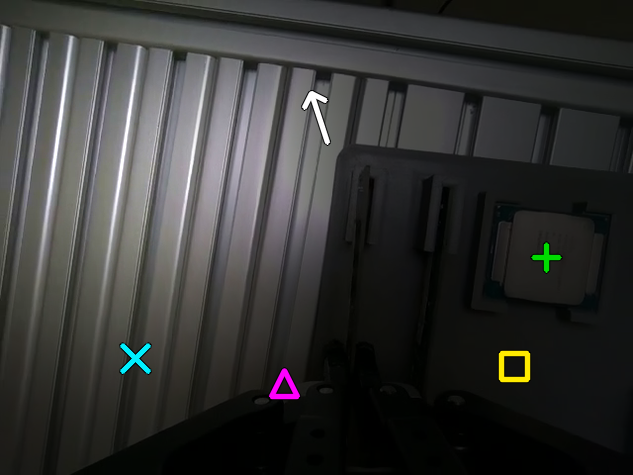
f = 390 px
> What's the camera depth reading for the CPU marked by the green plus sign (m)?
about 0.185 m
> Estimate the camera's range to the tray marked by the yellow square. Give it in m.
about 0.200 m
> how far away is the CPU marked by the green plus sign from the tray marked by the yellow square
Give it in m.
about 0.059 m
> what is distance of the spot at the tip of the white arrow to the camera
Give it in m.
about 0.209 m
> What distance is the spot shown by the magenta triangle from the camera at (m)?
about 0.212 m
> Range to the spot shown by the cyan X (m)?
about 0.217 m
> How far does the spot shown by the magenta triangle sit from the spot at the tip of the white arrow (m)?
about 0.158 m
